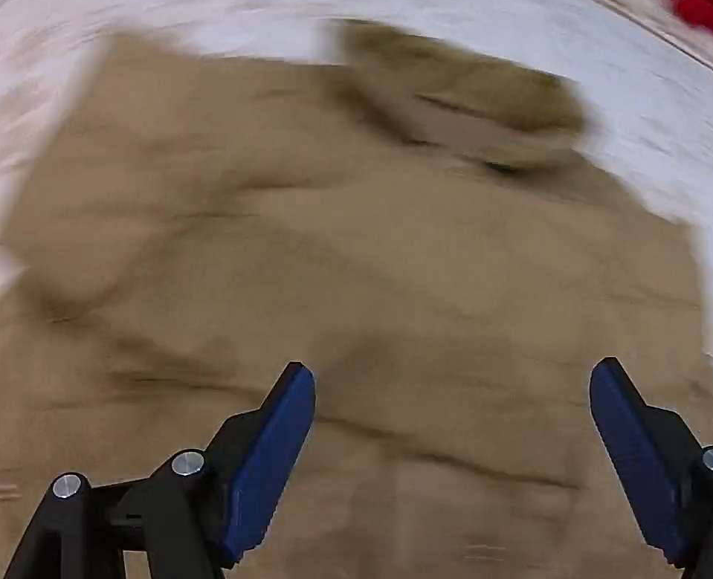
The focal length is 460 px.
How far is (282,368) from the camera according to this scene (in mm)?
208

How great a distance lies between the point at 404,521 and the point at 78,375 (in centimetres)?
16.1

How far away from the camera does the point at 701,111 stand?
25.25 inches

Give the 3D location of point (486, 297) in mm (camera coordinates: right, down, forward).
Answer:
(75, 5, 259)

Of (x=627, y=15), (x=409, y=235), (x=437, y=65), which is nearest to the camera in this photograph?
(x=409, y=235)

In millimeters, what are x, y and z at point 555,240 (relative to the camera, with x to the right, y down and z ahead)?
(139, -34, 302)

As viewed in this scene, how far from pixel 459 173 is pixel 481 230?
0.054 m

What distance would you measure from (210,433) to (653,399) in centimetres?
25.1

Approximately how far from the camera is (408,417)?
0.205 m

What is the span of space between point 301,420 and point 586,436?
18.2cm

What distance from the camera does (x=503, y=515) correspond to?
0.600 ft

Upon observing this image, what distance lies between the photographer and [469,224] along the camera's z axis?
289 mm

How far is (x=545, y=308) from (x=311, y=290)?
0.463ft

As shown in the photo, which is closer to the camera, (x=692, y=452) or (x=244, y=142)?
(x=692, y=452)

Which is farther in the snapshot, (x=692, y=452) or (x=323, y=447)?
(x=323, y=447)

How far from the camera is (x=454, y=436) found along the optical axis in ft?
0.665

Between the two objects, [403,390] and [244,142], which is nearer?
[403,390]

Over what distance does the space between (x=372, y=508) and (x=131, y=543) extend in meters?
0.127

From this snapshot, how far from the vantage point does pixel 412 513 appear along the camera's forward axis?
0.177 meters

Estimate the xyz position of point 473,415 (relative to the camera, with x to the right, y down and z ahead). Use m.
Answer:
(0.055, 0.061, 0.212)

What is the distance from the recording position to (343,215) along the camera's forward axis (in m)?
0.272

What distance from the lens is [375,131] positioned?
32.6cm

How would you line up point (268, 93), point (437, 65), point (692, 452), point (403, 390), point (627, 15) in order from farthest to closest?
point (627, 15) > point (437, 65) > point (268, 93) > point (403, 390) > point (692, 452)
